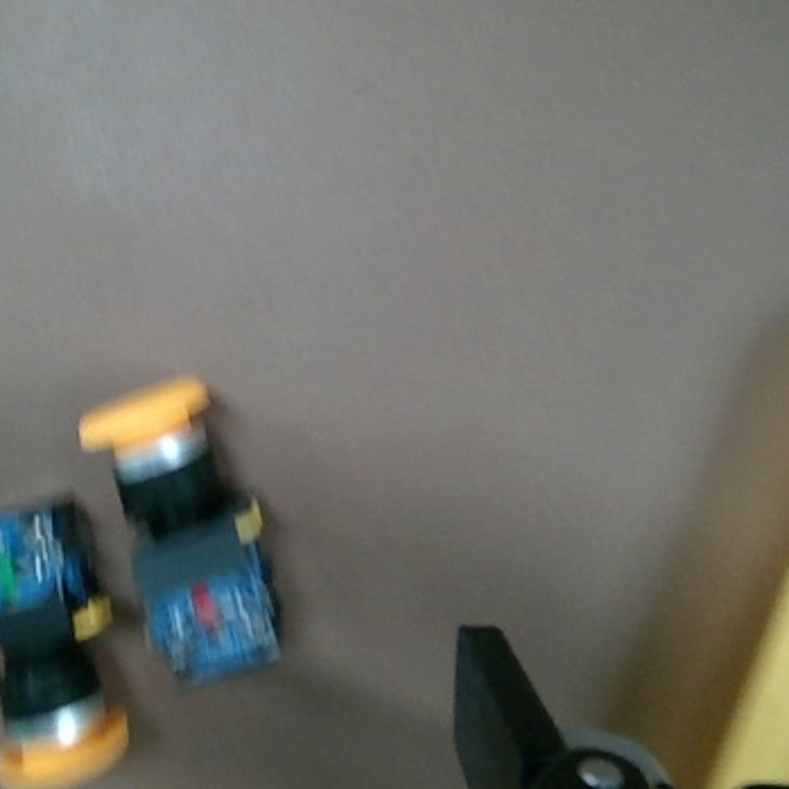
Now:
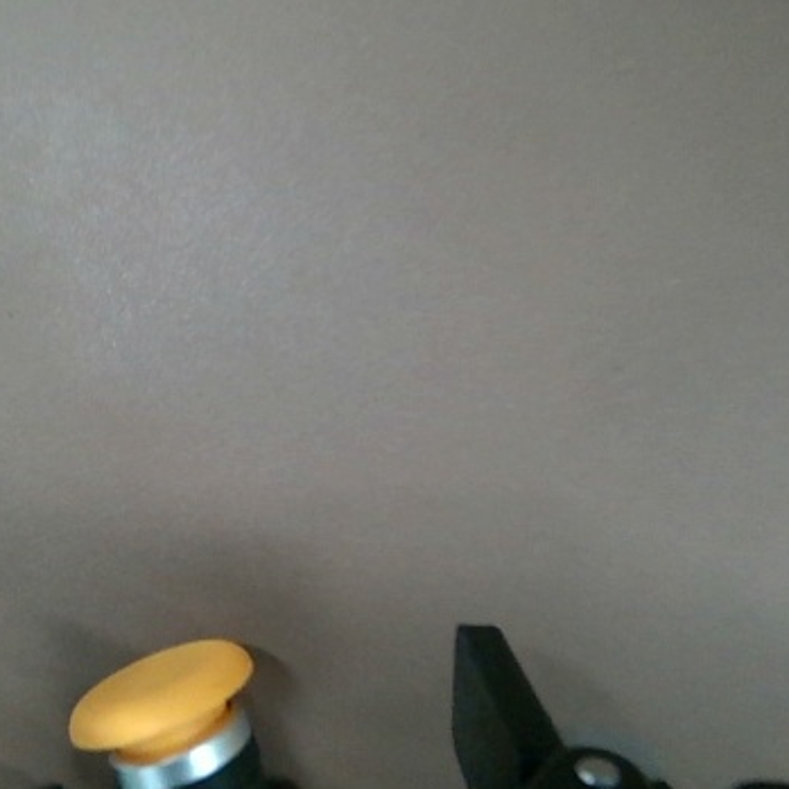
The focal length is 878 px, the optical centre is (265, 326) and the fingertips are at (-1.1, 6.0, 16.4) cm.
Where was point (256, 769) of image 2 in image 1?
[212, 470]
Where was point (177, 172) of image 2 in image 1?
[149, 39]
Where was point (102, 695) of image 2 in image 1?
[102, 409]
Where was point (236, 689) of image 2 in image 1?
[197, 409]
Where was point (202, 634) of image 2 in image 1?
[173, 373]
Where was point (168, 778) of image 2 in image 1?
[149, 467]
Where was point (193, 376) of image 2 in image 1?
[165, 197]
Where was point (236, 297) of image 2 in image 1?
[196, 136]
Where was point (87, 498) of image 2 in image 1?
[86, 288]
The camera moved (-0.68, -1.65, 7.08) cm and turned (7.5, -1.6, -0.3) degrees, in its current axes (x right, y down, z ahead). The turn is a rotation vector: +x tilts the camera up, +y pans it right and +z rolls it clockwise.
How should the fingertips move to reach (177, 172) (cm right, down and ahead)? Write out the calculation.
Same point in image 1: (149, 39)
Lens distortion: small, but there's too little parallax to triangulate reliably
Depth: about 20.9 cm
Right of the camera = (x - centre x) * depth / focal length = (177 - 265) * 20.9 / 878 = -2.1 cm
Down from the camera = (y - centre y) * depth / focal length = (172 - 326) * 20.9 / 878 = -3.7 cm
From the fingertips = (right, down, depth) - fingertips = (-2.1, -3.7, 20.9) - (-1.1, 6.0, 16.4) = (-1.0, -9.7, 4.5) cm
Would the fingertips close on that exact spot? no
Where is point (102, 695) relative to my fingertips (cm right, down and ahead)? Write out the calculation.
Same point in image 1: (102, 409)
Lens distortion: small
With the camera's turn undone = (102, 409) rotated by (-7.5, 1.6, 0.3) degrees = (123, 526)
Parallax in y = 526 - 695 = -169 px
Pixels from centre = 526 - 326 = 200 px
Depth = (focal length * move down - pixels from centre * move ahead) / parallax = (878 * (-1.65) - 200 * 7.08) / (-169) = (-1448.7 - 1416) / (-169) = -2864.7 / (-169) = 17.0 cm
Right of the camera = (x - centre x) * depth / focal length = (102 - 265) * 17.0 / 878 = -3.2 cm
Down from the camera = (y - centre y) * depth / focal length = (695 - 326) * 17.0 / 878 = 7.1 cm
From the fingertips = (right, down, depth) - fingertips = (-3.2, 7.1, 17.0) - (-1.1, 6.0, 16.4) = (-2.1, 1.1, 0.6) cm
Would the fingertips close on that exact spot? maybe
